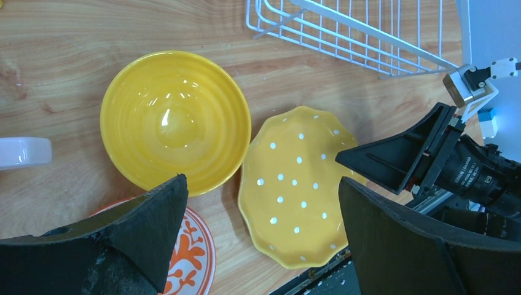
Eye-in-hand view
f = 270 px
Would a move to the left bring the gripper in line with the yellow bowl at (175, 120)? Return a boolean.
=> True
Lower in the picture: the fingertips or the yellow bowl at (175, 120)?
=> The fingertips
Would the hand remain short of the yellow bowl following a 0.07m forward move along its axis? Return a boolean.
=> True
